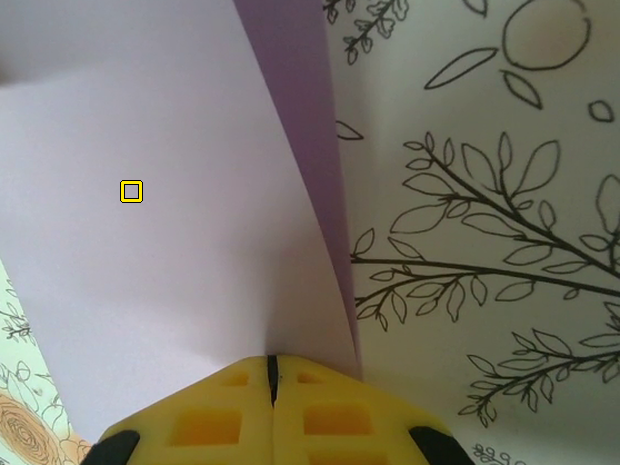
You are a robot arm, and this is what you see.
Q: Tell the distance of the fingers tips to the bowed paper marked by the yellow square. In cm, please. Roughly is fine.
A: approx. 5cm
